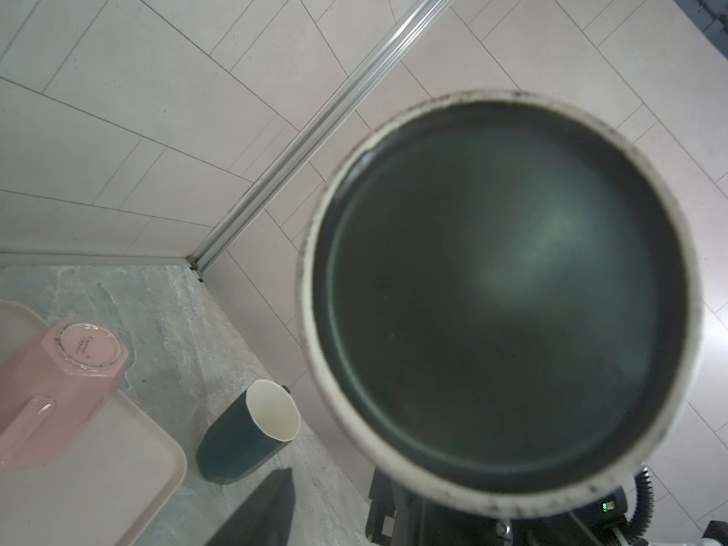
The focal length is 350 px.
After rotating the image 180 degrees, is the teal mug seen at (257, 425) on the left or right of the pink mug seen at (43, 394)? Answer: left
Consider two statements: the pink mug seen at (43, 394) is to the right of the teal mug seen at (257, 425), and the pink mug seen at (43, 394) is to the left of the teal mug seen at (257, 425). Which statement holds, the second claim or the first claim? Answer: the second claim
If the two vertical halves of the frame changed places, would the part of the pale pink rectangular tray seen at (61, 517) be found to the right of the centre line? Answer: yes
